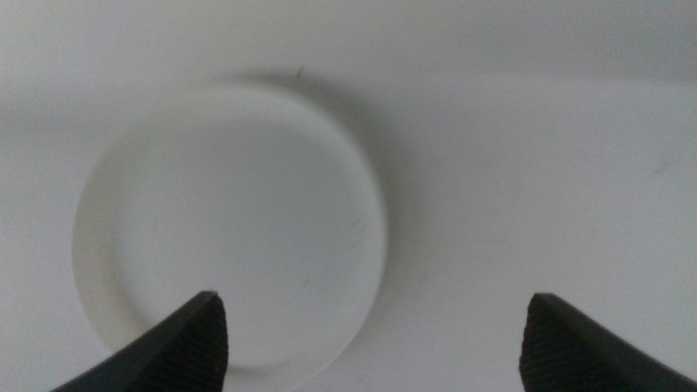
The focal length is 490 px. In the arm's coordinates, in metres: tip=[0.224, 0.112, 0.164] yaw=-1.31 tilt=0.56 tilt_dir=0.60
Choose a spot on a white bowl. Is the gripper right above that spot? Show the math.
White bowl: pixel (228, 235)
Where the gripper would land: (420, 301)
Error right in the picture ≈ -0.114 m
Error up in the picture ≈ 0.038 m
Picture right, in the arm's axes = (cos(yaw), sin(yaw)) = (cos(-1.31), sin(-1.31)) = (0.258, -0.966)
Picture up, in the arm's axes = (-sin(yaw), cos(yaw)) = (0.966, 0.258)
Move = error right * picture right + error up * picture up = -0.114 * (0.258, -0.966) + 0.038 * (0.966, 0.258) = (0.007, 0.120) m
Goal = tip + move = (0.224, 0.112) + (0.007, 0.120) = (0.231, 0.232) m
Distance to move = sqrt(0.007^2 + 0.120^2) = 0.120 m
Lined up (within 0.02 m)? 0.120 >= 0.02, so no
